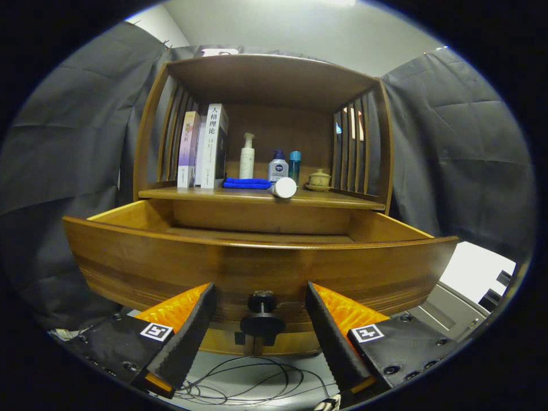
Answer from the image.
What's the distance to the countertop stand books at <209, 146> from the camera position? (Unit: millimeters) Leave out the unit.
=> 438
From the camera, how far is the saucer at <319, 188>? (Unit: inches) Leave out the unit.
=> 24
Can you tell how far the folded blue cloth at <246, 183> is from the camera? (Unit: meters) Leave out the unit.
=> 0.51
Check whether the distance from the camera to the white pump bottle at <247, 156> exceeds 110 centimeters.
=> Nope
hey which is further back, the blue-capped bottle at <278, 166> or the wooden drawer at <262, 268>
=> blue-capped bottle
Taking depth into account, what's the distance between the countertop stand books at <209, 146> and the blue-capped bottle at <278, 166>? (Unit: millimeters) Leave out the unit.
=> 219
